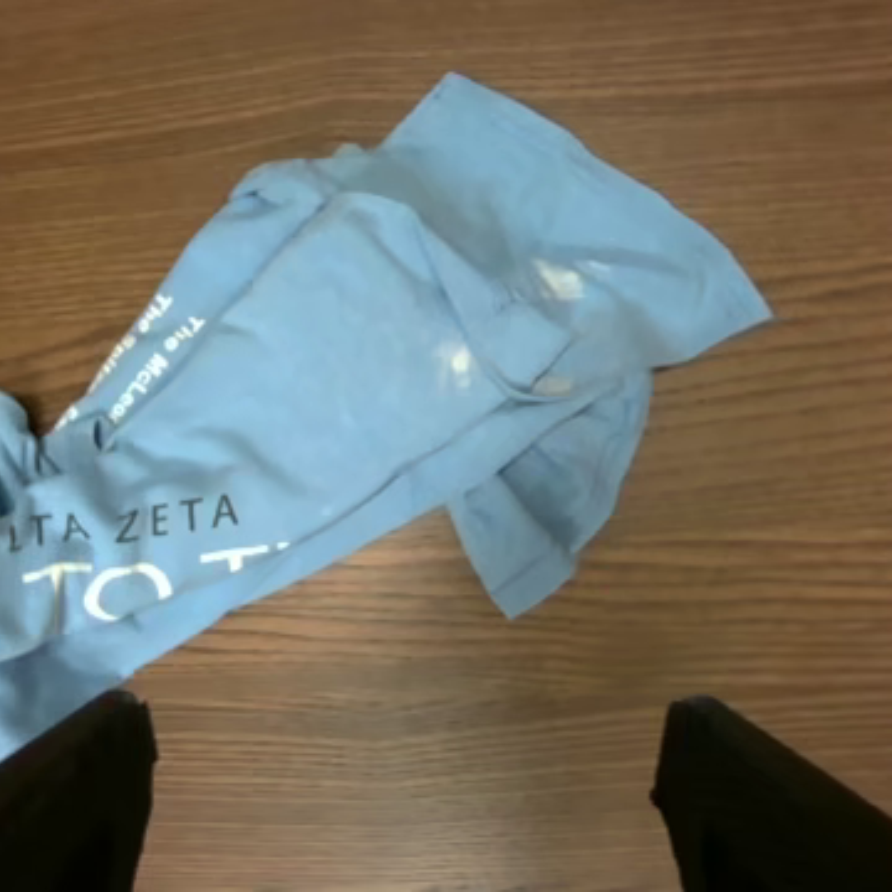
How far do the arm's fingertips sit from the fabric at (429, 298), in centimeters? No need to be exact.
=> around 27 centimeters
